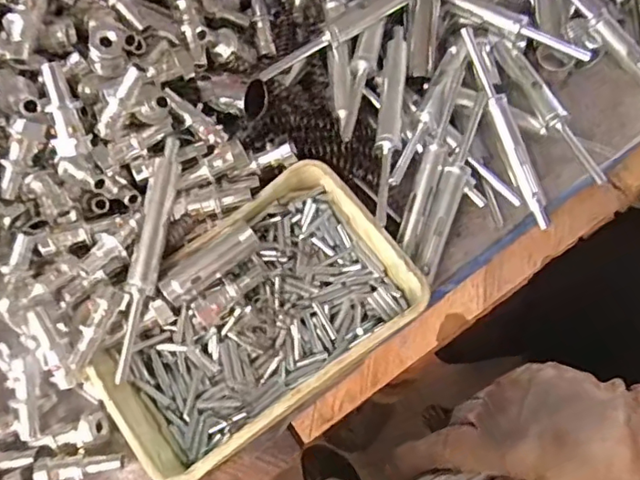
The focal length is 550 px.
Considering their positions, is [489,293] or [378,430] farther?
[378,430]

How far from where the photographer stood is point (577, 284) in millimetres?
651

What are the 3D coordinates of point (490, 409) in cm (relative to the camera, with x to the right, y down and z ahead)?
(10.0, 9.9, 30.9)

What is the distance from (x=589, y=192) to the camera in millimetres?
407

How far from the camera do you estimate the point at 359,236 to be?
1.287 feet

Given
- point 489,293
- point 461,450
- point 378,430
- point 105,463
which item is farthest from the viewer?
point 378,430

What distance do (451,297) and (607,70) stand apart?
0.232 m

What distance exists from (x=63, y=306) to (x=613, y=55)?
0.451 metres

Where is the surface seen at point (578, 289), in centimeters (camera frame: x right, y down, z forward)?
(32.0, 6.3, 65.2)

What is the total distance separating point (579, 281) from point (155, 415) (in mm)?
520

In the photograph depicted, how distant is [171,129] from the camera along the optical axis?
37.4 centimetres

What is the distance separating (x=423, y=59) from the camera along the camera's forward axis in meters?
0.420

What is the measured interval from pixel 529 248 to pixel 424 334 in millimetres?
104

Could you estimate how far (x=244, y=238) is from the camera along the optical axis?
1.193 ft

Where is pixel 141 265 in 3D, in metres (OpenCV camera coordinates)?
(-0.111, 0.017, 0.354)

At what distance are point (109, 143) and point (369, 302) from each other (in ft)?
0.646

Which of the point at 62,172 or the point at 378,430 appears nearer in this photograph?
the point at 62,172

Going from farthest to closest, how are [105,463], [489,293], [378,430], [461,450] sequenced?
[378,430]
[489,293]
[105,463]
[461,450]

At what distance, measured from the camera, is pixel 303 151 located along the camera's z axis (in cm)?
40.0

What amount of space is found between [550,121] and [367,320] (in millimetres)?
203

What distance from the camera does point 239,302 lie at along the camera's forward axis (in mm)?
367

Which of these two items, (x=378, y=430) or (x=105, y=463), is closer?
(x=105, y=463)

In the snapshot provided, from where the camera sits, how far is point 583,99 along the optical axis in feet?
1.433
